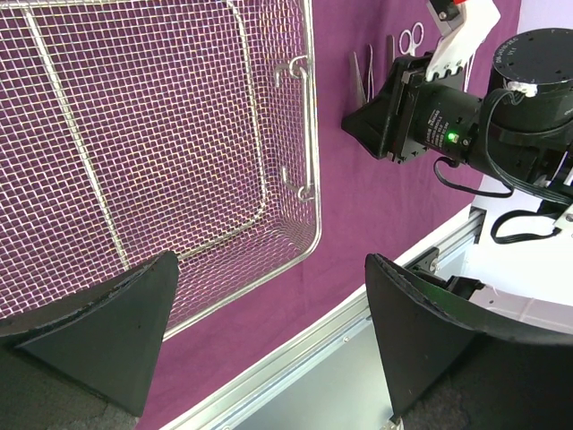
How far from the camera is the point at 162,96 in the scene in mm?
273

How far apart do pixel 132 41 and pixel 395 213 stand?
44.4cm

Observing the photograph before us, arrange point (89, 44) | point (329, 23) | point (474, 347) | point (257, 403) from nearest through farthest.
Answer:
point (474, 347) < point (89, 44) < point (329, 23) < point (257, 403)

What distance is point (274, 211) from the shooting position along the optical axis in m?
0.384

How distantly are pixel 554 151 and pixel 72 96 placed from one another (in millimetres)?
347

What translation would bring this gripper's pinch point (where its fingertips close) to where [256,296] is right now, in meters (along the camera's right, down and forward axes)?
(-0.028, 0.075, 0.270)

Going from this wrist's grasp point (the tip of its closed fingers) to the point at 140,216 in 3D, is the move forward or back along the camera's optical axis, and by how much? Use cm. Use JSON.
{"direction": "forward", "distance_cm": 14.4}

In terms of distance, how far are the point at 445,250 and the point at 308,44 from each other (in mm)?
630

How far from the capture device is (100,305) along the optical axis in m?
0.088

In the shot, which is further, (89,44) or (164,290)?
(89,44)

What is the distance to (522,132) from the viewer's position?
258 millimetres

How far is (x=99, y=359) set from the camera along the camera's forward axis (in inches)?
3.41

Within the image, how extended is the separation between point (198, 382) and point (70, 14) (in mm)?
369

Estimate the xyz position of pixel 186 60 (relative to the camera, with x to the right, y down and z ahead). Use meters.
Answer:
(-0.077, -0.125, 0.275)

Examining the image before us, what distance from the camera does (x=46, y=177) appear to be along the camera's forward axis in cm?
24.0

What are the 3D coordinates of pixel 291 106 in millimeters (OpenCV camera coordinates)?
(6, -96, 301)

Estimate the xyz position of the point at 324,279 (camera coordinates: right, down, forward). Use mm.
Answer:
(57, 86, 501)

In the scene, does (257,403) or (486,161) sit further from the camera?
(257,403)

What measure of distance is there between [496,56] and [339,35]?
7.11 inches

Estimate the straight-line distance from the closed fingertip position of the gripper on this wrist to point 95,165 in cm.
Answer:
18.4

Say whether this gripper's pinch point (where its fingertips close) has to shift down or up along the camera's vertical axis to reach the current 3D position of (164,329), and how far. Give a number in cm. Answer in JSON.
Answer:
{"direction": "down", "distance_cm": 2.5}

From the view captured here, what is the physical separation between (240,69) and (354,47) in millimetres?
155

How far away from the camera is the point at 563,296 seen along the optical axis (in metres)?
0.753

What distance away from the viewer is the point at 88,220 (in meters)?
0.268

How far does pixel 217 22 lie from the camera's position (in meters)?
0.281

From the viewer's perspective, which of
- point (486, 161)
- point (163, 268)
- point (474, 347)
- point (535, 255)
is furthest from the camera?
point (535, 255)

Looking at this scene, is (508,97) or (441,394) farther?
(508,97)
